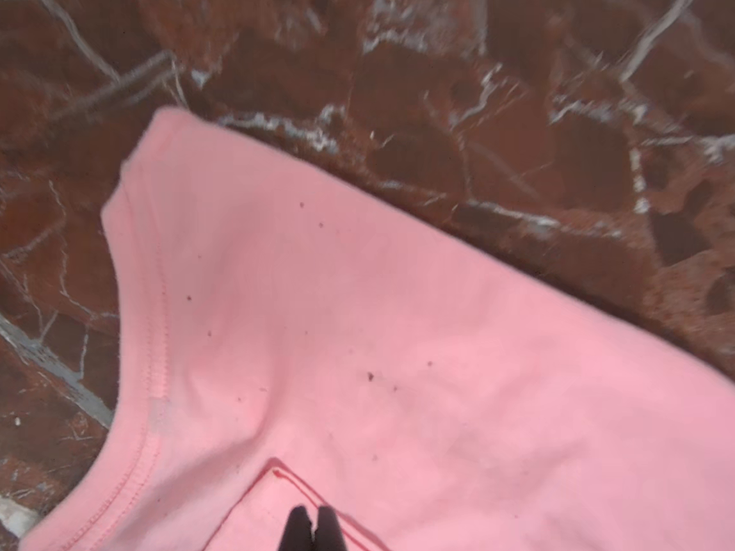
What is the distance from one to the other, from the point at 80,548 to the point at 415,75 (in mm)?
234

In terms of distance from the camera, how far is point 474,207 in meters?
0.200

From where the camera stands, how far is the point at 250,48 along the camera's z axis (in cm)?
18.4

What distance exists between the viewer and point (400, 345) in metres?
0.189

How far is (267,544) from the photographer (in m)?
0.174

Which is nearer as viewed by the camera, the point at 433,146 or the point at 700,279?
the point at 433,146

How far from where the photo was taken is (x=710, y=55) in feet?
0.739

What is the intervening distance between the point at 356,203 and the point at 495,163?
0.067 metres

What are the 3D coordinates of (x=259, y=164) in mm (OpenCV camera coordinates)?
(-47, -44, 180)

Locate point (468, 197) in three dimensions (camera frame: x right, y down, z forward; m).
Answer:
(0.043, -0.032, 0.200)

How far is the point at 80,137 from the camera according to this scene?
16.8 cm

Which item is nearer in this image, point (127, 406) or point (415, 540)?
point (127, 406)

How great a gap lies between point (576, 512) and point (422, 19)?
8.48 inches

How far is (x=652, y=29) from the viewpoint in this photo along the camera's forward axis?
0.220 m

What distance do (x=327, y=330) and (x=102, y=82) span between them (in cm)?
13.7

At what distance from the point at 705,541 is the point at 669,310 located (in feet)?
0.322

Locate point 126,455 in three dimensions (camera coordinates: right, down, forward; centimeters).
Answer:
(-10.0, 7.0, 16.5)

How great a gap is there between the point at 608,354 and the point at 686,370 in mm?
38

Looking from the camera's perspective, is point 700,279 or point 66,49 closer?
point 66,49

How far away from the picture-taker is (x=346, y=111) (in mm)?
191

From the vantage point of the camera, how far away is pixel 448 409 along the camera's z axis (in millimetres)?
193
